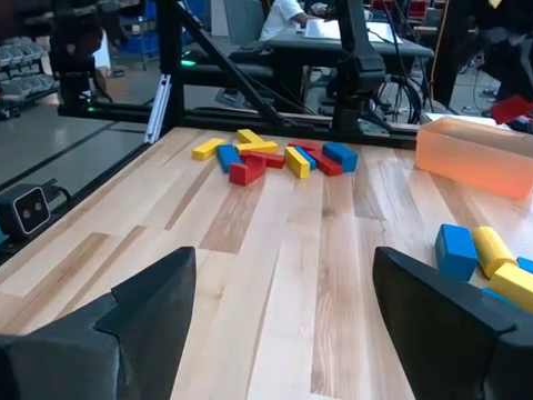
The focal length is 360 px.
Input: Where should a robot be, right or left of the blue block at [455, 249], to push it away from the side edge of the picture it's nearest?
A. right B. left
Output: A. right
Input: Gust hitting the blue block at [455, 249] on its outward-facing side: would it move left or right in the photo?
A. right B. left
Output: B. left
